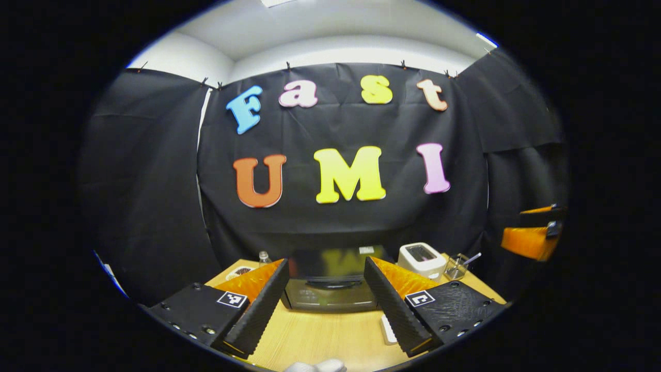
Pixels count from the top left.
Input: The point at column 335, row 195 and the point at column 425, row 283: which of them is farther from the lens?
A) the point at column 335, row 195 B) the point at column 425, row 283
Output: A) the point at column 335, row 195
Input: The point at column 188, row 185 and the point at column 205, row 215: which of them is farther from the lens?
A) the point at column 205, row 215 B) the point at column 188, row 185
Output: A) the point at column 205, row 215
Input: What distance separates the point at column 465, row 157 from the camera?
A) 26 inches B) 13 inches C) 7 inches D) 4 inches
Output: A) 26 inches
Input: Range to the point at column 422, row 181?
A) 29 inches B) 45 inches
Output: A) 29 inches
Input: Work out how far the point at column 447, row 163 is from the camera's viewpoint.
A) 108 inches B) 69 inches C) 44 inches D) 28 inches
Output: D) 28 inches
